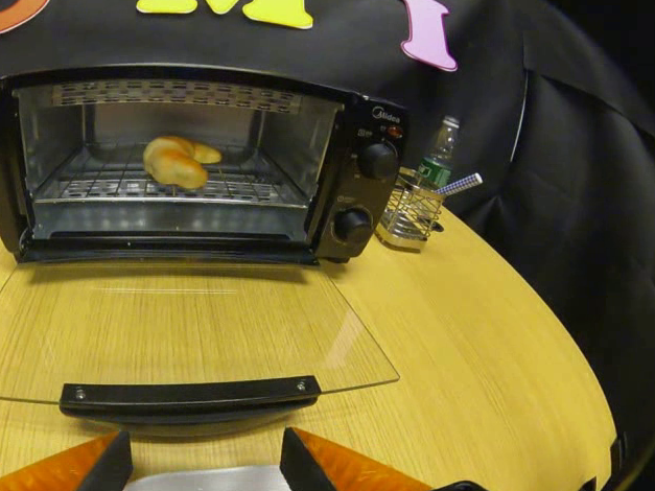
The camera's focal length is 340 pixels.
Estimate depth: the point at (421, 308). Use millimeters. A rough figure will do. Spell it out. three hundred twenty-two millimetres
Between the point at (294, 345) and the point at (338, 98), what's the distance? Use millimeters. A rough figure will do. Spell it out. two hundred twelve millimetres
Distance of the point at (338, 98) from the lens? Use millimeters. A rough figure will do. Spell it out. two hundred forty millimetres
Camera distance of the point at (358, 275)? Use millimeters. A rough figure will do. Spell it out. three hundred thirty-seven millimetres
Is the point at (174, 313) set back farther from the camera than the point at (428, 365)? no
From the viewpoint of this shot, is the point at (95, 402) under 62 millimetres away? no
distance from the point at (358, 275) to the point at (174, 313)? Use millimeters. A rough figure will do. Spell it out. one hundred eighty-eight millimetres
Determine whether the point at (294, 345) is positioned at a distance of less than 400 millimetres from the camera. yes
